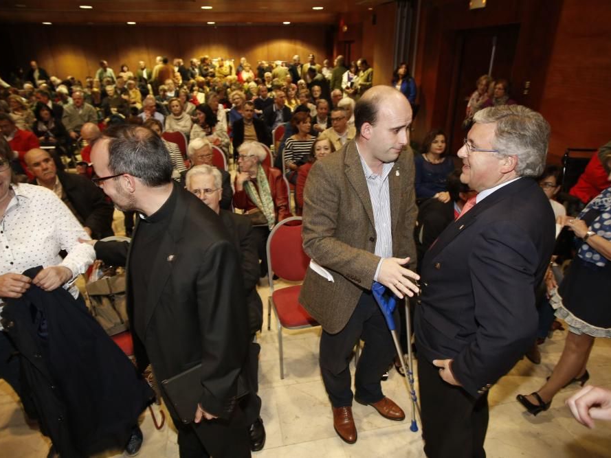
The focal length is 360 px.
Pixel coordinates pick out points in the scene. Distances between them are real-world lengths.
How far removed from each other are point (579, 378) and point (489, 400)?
0.72 m

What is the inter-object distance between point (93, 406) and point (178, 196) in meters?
1.37

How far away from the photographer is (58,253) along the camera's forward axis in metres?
1.89

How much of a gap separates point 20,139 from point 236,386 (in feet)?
15.5

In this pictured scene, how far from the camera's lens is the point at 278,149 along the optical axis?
5.29 metres

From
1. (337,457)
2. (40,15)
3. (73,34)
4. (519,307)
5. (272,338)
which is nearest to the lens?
(519,307)

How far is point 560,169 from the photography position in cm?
278

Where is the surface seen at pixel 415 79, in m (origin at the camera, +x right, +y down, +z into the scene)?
(2.72, -3.71, 8.84)

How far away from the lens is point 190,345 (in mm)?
1356

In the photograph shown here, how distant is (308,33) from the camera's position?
57.1 feet

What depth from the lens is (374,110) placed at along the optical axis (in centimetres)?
158

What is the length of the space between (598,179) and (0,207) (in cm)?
449

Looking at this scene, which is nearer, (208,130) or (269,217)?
(269,217)

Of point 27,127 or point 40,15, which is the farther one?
point 40,15

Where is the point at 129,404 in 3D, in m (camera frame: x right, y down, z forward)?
(-0.98, 0.98, 1.98)

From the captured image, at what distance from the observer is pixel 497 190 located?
1.32 metres

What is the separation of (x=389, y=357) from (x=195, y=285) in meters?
1.42

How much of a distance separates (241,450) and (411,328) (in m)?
1.48

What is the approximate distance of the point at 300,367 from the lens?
278 cm

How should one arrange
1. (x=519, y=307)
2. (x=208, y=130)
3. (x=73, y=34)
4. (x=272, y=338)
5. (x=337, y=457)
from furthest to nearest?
(x=73, y=34), (x=208, y=130), (x=272, y=338), (x=337, y=457), (x=519, y=307)

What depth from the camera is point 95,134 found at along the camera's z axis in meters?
4.33

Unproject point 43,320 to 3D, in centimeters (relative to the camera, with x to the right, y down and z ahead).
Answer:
(-121, 42, 164)

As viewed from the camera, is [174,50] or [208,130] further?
[174,50]
